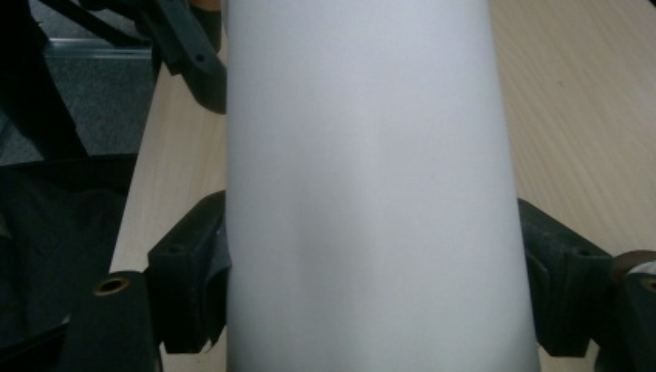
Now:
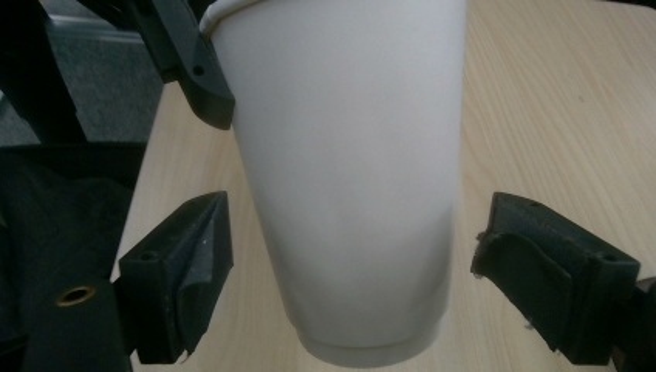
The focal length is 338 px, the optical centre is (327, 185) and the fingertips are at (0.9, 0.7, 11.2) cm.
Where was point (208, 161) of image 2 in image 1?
[196, 163]
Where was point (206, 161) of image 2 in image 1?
[195, 163]
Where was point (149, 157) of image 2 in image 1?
[140, 163]
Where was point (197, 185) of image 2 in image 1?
[186, 188]
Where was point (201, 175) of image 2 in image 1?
[190, 178]
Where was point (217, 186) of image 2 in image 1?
[205, 188]
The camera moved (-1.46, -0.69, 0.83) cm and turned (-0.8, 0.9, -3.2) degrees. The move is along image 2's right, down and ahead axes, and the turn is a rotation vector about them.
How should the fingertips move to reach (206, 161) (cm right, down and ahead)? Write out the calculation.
Same point in image 1: (195, 163)
Lens distortion: small
Corrected for the turn = (195, 163) rotated by (0.8, -0.9, 3.2) degrees = (190, 151)
Parallax in x = 190 - 206 = -16 px
Pixels from centre = 190 - 327 = -137 px
Depth = (focal length * move right - pixels from centre * move ahead) / parallax = (338 * (-1.46) - (-137) * 0.83) / (-16) = (-493.48 - (-113.71)) / (-16) = -379.77 / (-16) = 23.7 cm
Right of the camera = (x - centre x) * depth / focal length = (206 - 327) * 23.7 / 338 = -8.5 cm
Down from the camera = (y - centre y) * depth / focal length = (161 - 185) * 23.7 / 338 = -1.7 cm
Offset = (right, down, depth) - fingertips = (-8.5, -1.7, 23.7) - (0.9, 0.7, 11.2) = (-9.4, -2.4, 12.5) cm
Is that point where the fingertips would close? no
